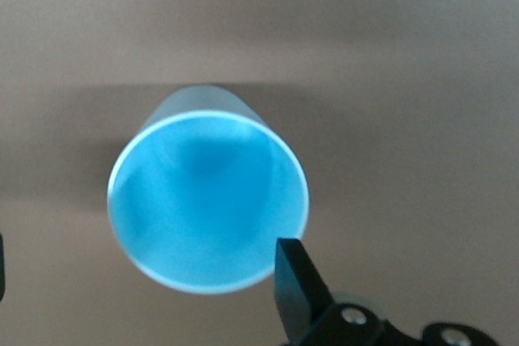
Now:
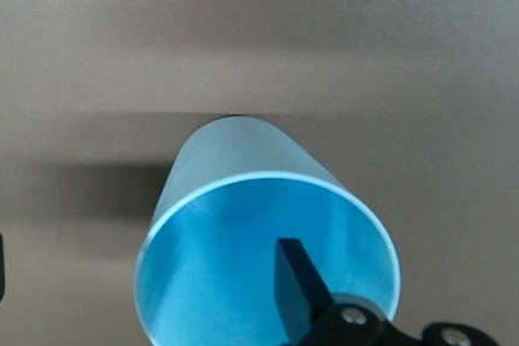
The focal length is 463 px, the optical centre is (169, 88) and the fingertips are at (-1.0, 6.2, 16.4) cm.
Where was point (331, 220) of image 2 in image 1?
[271, 171]
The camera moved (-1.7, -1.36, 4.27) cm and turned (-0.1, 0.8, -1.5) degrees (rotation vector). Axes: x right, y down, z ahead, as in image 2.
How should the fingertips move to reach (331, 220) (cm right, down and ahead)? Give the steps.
Match in image 1: (271, 171)
Lens distortion: small
Without the rotation = (271, 171) rotated by (0.1, -0.8, 1.5) degrees = (262, 172)
Parallax in x = 262 - 331 = -69 px
Pixels from centre = 262 - 169 = 93 px
Depth = (focal length × move right - pixels from centre × move ahead) / parallax = (463 × (-1.7) - 93 × 4.27) / (-69) = (-787.1 - 397.11) / (-69) = -1184.21 / (-69) = 17.2 cm
Right of the camera = (x - centre x) × depth / focal length = (331 - 169) × 17.2 / 463 = 6.0 cm
Down from the camera = (y - centre y) × depth / focal length = (220 - 88) × 17.2 / 463 = 4.9 cm
Offset = (right, down, depth) - fingertips = (6.0, 4.9, 17.2) - (-1.0, 6.2, 16.4) = (7.0, -1.3, 0.8) cm
If I closed now, would that point be between the fingertips? no
